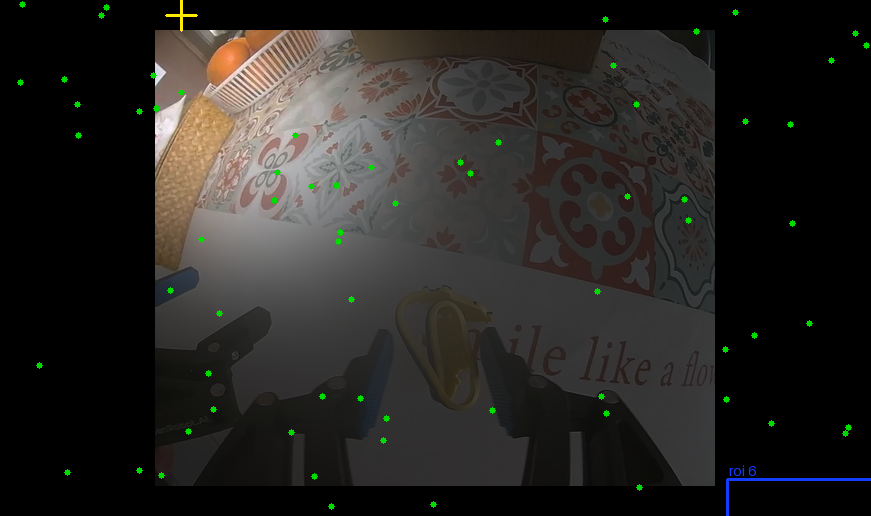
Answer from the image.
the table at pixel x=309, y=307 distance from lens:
153 millimeters
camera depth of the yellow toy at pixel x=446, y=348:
112 millimeters
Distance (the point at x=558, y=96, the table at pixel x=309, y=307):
250 millimeters
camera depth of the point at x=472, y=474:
108 millimeters
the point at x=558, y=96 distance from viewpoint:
157 millimeters
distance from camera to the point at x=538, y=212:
139 millimeters
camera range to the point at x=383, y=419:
126 millimeters
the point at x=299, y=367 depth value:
144 millimeters
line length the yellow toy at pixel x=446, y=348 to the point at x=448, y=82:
205 millimeters
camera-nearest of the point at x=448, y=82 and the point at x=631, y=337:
The point at x=631, y=337
